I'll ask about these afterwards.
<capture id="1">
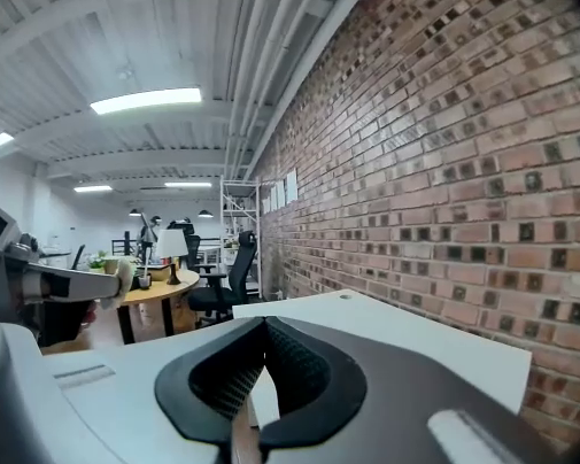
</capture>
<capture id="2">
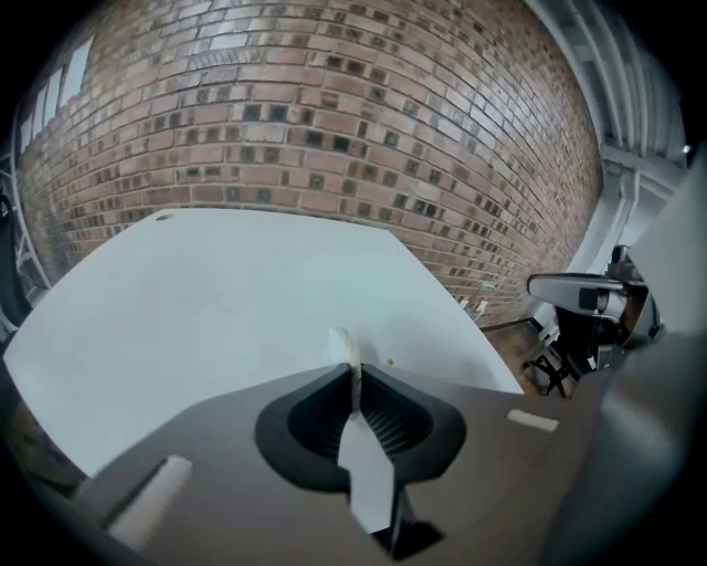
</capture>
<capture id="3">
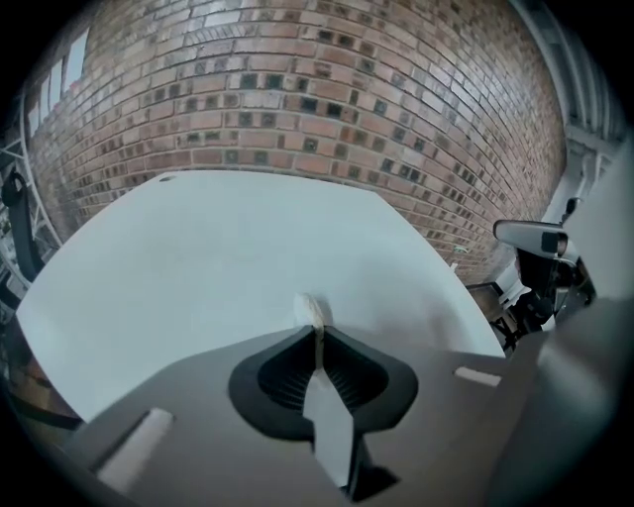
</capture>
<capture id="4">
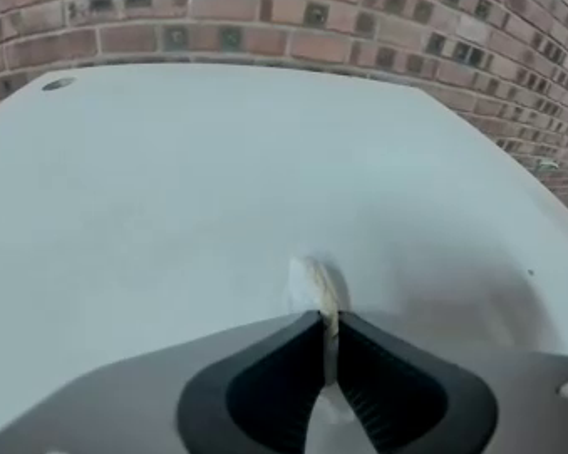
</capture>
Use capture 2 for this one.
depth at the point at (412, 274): 0.33 metres.
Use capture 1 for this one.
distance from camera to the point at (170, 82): 1.41 metres.
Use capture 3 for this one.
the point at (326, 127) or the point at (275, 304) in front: The point at (275, 304).
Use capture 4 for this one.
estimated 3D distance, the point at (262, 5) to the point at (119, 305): 0.48 metres.
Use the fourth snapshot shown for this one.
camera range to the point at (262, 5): 0.35 metres.
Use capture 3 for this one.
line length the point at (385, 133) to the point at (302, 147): 0.29 metres.
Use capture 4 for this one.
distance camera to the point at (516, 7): 0.31 metres.
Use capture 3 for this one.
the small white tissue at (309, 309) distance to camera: 0.11 metres.
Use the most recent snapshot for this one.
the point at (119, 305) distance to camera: 0.12 metres.
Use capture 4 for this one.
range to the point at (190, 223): 0.16 metres.
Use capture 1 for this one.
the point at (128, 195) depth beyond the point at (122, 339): 2.16 metres.
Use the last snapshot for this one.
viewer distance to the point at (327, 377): 0.11 metres.
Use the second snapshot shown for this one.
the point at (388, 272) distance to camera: 0.32 metres.
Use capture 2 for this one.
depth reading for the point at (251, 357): 0.13 metres.
